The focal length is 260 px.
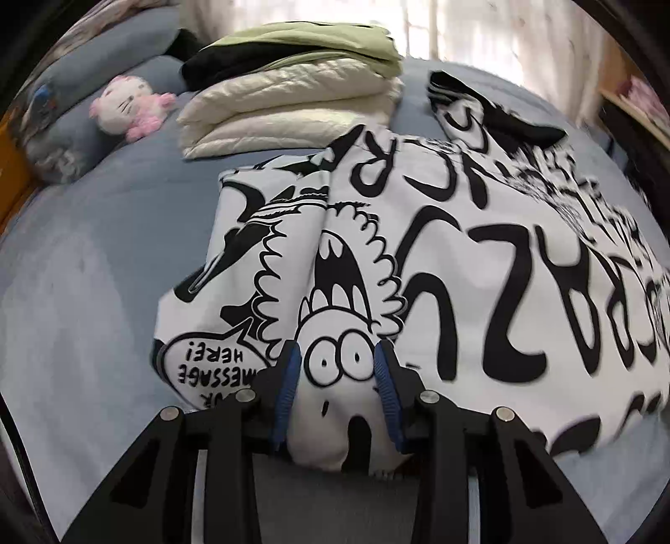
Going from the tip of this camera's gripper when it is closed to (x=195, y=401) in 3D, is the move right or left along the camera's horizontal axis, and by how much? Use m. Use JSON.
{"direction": "left", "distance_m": 0.058}

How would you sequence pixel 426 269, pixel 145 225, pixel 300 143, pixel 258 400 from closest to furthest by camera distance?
pixel 258 400 < pixel 426 269 < pixel 145 225 < pixel 300 143

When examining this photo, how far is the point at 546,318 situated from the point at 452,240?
0.080 metres

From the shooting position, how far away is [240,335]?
4.14 inches

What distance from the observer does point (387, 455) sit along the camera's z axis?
0.283 ft

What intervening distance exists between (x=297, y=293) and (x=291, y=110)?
0.211 metres

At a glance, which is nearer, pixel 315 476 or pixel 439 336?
pixel 315 476

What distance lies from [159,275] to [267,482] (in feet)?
0.538

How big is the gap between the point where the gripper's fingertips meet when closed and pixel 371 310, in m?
0.029

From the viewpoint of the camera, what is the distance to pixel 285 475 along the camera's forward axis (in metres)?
0.090

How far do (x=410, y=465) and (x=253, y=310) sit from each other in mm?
97

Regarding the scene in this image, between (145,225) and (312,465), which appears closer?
(312,465)

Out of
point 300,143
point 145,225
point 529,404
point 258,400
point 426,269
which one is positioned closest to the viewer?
point 258,400

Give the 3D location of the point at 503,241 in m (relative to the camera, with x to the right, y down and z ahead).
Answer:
(0.118, -0.031, 0.150)

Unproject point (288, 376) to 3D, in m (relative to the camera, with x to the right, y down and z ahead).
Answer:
(-0.016, 0.033, 0.087)

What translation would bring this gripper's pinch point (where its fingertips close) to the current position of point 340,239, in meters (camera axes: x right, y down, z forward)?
(0.004, -0.063, 0.030)

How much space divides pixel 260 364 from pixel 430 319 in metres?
0.089

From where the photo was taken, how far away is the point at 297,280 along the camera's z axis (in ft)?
0.427

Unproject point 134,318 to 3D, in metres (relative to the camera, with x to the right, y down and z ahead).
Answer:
(-0.145, 0.024, 0.145)

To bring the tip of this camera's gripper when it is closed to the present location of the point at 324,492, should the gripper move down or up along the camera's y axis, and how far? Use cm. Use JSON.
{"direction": "down", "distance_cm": 5.4}

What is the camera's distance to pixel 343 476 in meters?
0.090

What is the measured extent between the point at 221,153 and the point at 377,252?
0.232m

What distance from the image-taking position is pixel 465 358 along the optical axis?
0.383 feet

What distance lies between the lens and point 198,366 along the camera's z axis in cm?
9.1

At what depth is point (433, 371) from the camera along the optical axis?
4.53 inches

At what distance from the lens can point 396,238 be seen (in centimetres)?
16.2

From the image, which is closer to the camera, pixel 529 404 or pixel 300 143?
pixel 529 404
